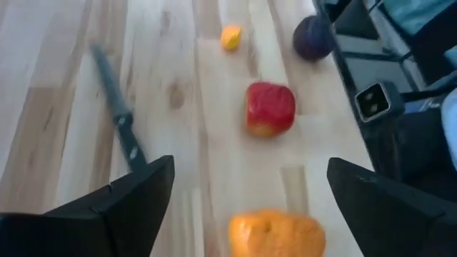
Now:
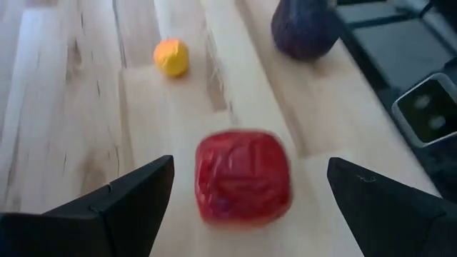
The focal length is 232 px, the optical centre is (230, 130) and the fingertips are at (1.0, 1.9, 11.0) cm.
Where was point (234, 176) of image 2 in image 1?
[269, 101]
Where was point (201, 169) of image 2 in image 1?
[251, 97]
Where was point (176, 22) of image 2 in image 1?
[232, 16]
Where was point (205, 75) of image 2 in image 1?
[246, 54]
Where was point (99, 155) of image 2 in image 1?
[181, 83]
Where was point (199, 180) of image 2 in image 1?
[250, 102]
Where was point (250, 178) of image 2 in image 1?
[277, 103]
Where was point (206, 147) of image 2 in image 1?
[252, 88]
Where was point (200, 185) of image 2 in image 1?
[250, 104]
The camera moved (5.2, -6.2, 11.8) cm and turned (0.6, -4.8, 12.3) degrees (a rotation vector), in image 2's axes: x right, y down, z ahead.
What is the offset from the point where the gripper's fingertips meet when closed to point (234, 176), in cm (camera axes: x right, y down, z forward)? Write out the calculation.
Match in image 1: (269, 101)
Lens distortion: small
Without the rotation = (269, 101) rotated by (-0.6, 4.8, -12.3) degrees = (282, 93)
Disparity in y = 93 - 176 = -83 px
Pixels from centre = 93 - 130 = -37 px
Depth = (focal length * move down - pixels from centre * move ahead) / disparity = (232 * (-6.2) - (-37) * 11.8) / (-83) = (-1438.4 - (-436.6)) / (-83) = -1001.8 / (-83) = 12.1 cm
Right of the camera = (x - centre x) * depth / focal length = (234 - 230) * 12.1 / 232 = 0.2 cm
Down from the camera = (y - centre y) * depth / focal length = (176 - 130) * 12.1 / 232 = 2.4 cm
From the fingertips = (right, down, depth) - fingertips = (0.2, 2.4, 12.1) - (1.0, 1.9, 11.0) = (-0.8, 0.5, 1.1) cm
Would closing now pinch that exact spot? maybe
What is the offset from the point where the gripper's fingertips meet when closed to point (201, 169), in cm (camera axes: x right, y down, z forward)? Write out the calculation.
Match in image 1: (251, 97)
Lens distortion: small
Without the rotation = (251, 97) rotated by (-0.6, 4.8, -12.3) degrees = (263, 93)
Disparity in y = 93 - 169 = -76 px
Pixels from centre = 93 - 130 = -37 px
Depth = (focal length * move down - pixels from centre * move ahead) / disparity = (232 * (-6.2) - (-37) * 11.8) / (-76) = (-1438.4 - (-436.6)) / (-76) = -1001.8 / (-76) = 13.2 cm
Right of the camera = (x - centre x) * depth / focal length = (201 - 230) * 13.2 / 232 = -1.6 cm
Down from the camera = (y - centre y) * depth / focal length = (169 - 130) * 13.2 / 232 = 2.2 cm
From the fingertips = (right, down, depth) - fingertips = (-1.6, 2.2, 13.2) - (1.0, 1.9, 11.0) = (-2.6, 0.3, 2.2) cm
Would closing now pinch that exact spot? no
